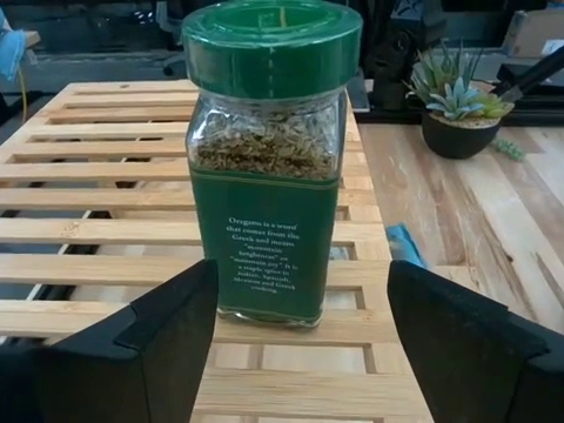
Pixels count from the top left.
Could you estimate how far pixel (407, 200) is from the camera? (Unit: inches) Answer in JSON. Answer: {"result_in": 20.0}
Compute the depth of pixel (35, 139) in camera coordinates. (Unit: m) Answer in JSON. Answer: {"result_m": 0.283}
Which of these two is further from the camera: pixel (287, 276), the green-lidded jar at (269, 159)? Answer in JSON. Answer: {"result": "pixel (287, 276)"}
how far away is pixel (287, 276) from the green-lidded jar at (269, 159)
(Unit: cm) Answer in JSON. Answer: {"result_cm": 4.7}
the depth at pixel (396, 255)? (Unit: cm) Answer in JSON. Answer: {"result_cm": 40.6}
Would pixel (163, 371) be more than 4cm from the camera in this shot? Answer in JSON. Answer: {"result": true}
